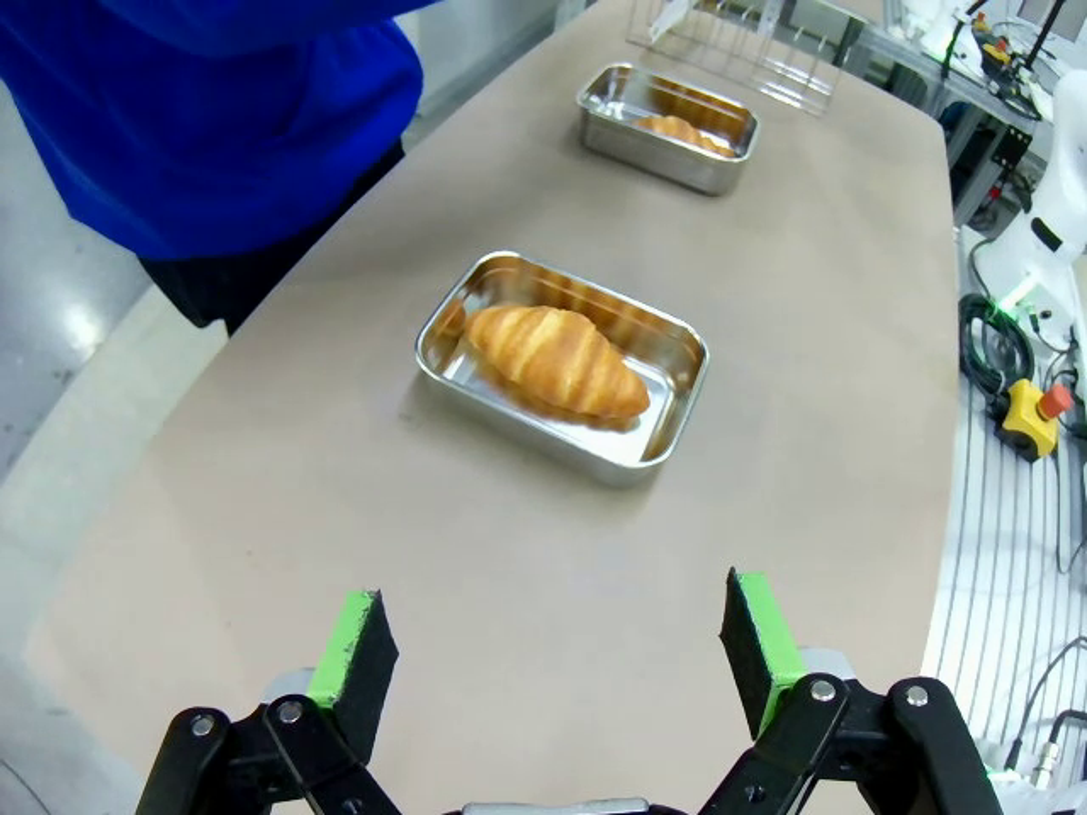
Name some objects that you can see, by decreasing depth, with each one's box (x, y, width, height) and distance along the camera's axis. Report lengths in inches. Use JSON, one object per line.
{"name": "rectangular metal tray", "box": [577, 63, 182, 132], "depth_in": 25.8}
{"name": "golden croissant", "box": [637, 115, 98, 43], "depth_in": 23.0}
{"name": "rectangular metal tray", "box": [416, 251, 292, 235], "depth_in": 17.8}
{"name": "golden croissant", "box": [465, 306, 184, 113], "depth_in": 16.8}

